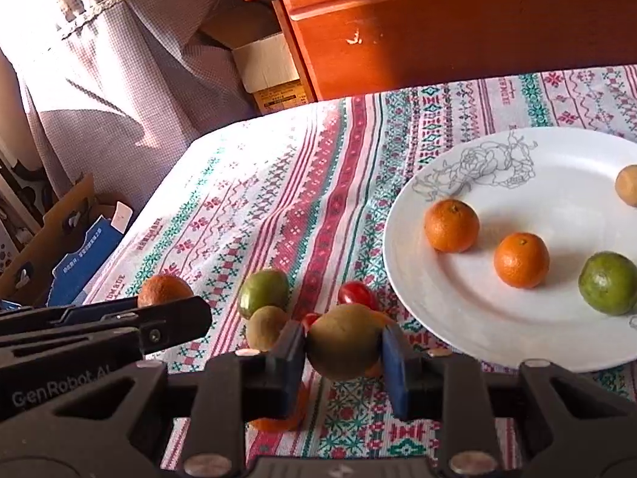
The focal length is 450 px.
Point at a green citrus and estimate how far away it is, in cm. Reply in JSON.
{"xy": [611, 283], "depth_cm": 17.9}
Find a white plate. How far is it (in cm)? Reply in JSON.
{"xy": [558, 341], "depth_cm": 18.6}
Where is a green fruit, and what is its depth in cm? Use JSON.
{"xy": [263, 292], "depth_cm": 25.7}
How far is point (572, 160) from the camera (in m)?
0.284
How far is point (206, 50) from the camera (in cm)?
58.2
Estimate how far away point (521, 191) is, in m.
0.280
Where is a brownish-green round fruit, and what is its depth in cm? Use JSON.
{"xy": [344, 341], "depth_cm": 13.3}
